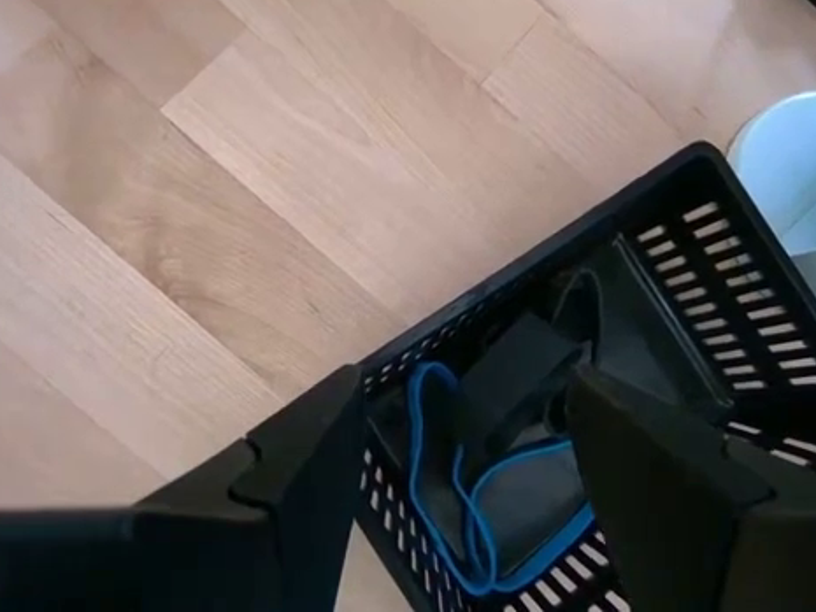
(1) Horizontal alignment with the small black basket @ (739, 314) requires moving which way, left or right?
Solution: right
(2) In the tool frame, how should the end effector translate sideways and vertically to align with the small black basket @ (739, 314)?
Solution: Right by 10.4 centimetres, down by 2.3 centimetres.
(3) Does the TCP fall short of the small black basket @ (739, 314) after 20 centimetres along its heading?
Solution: No.
